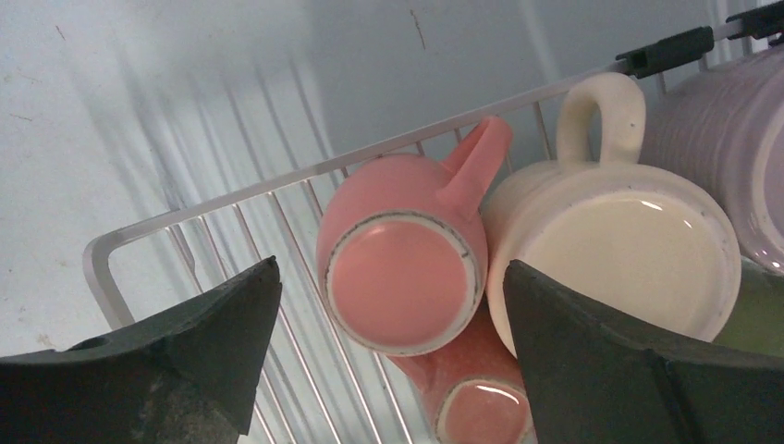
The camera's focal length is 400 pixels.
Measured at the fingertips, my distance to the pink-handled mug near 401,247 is 0.4 inches.
